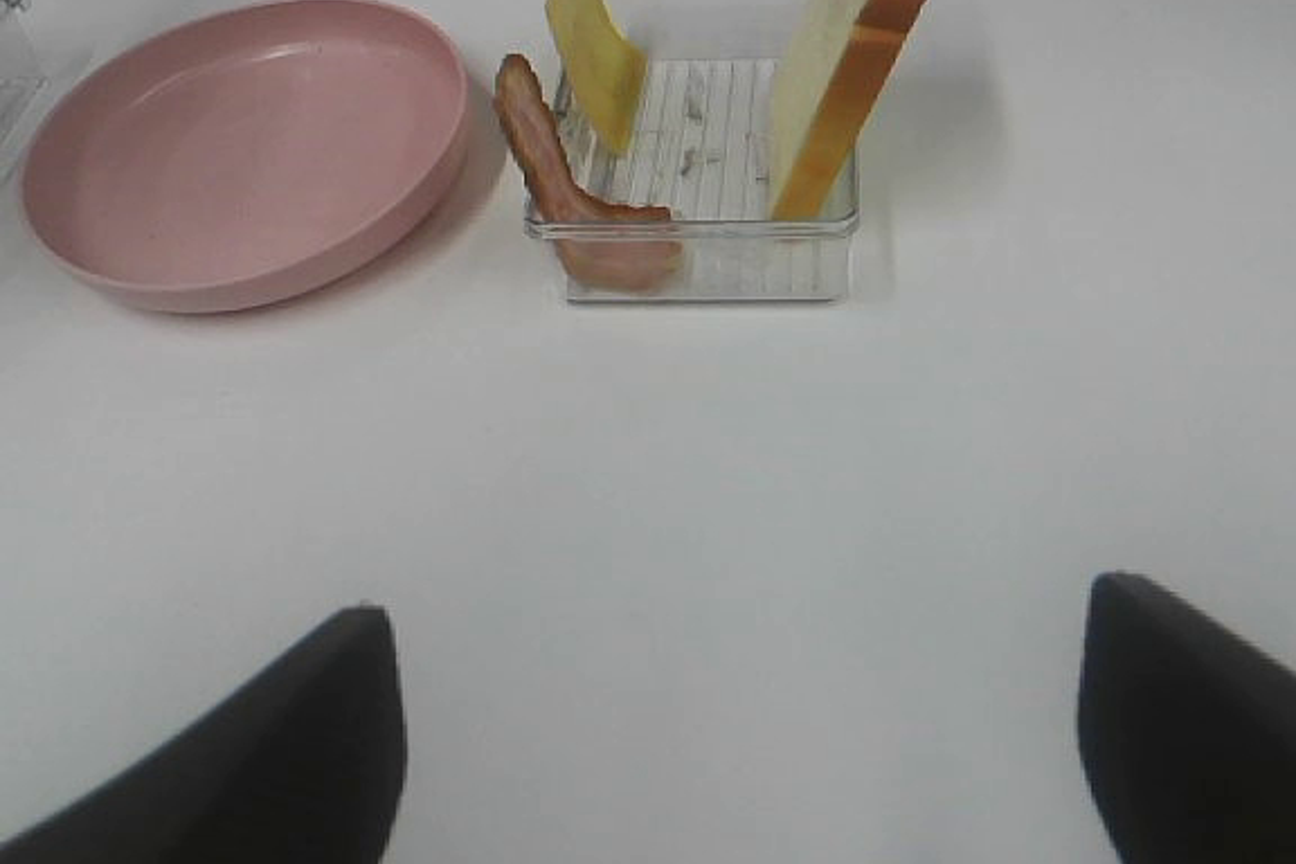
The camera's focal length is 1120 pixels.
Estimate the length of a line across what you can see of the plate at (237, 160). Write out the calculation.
Physical span ≈ 20.1 cm
Edges: (34, 228), (467, 84)
Span in the image = √((467 − 34)² + (228 − 84)²) = 456 px
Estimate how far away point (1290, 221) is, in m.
0.48
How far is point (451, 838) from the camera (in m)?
0.34
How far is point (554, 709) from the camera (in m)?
0.37
